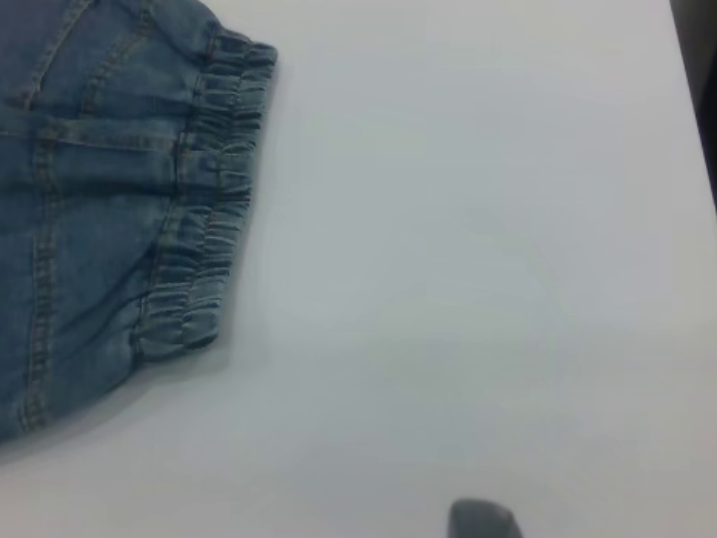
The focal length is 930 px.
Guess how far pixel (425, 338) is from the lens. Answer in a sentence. In camera coordinates, pixel (425, 338) has a depth of 0.479 meters.
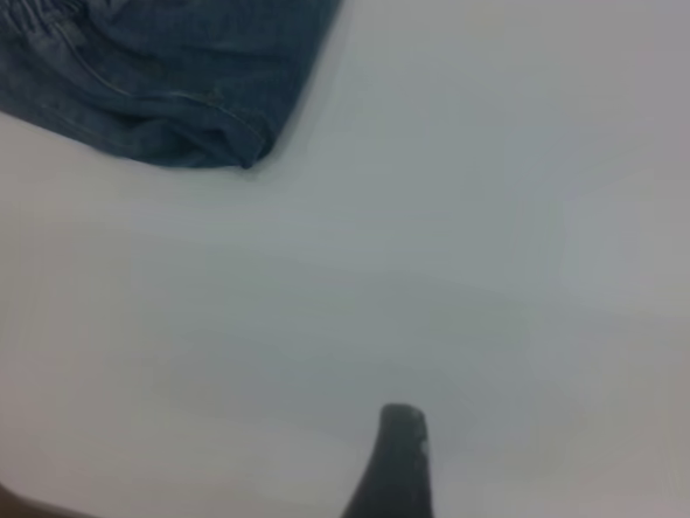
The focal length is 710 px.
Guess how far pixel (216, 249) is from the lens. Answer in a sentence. In camera coordinates, pixel (216, 249) has a depth of 0.489 meters.
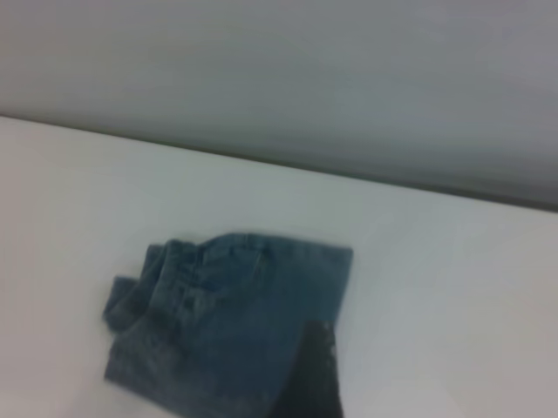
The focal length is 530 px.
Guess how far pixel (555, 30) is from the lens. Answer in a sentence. In camera coordinates, pixel (555, 30) has a depth of 0.476 meters.
